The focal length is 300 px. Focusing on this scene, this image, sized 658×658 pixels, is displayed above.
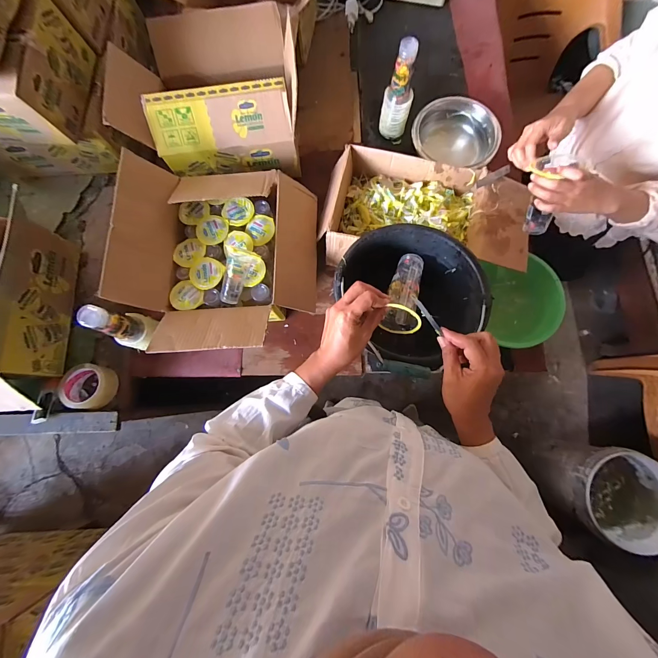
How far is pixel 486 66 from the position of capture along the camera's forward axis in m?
0.884

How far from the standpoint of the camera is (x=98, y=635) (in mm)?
149

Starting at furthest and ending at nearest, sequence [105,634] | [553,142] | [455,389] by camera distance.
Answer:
[553,142] > [455,389] > [105,634]

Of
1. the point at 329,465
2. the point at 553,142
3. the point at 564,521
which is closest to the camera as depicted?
the point at 329,465

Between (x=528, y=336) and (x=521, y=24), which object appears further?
(x=521, y=24)

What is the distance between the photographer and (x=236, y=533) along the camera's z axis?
0.669 feet

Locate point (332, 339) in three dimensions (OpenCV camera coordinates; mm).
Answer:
(4, 15, 411)

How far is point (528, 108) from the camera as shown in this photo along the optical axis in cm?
129.7

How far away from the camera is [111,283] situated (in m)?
0.583

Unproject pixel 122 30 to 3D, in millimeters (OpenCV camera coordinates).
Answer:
(-531, -768, 768)

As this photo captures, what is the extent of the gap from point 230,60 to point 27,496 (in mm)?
1825

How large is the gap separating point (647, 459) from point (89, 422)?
1632 mm

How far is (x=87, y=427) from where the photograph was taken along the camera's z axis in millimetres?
646

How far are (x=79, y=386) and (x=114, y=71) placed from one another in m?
0.708

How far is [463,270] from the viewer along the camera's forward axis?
57.6 centimetres

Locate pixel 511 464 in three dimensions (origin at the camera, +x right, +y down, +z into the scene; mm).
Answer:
(237, 176, 388)

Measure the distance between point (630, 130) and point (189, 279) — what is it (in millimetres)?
916

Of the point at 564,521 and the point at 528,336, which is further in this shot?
the point at 564,521

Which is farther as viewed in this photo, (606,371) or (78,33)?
(606,371)

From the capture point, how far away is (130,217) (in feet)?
2.040

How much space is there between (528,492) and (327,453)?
298 mm

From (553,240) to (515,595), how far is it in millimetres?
1681

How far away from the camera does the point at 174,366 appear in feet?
2.556
